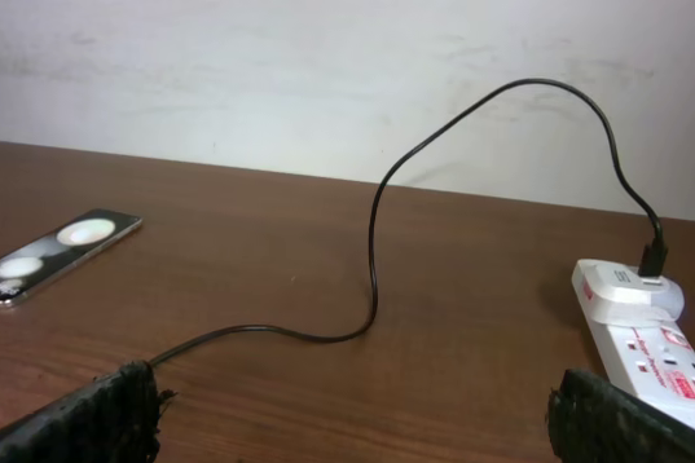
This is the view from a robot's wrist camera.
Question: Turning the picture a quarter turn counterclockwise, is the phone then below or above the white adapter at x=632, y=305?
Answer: below

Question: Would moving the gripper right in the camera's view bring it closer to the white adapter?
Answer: yes

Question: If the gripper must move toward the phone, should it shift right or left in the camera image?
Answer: left

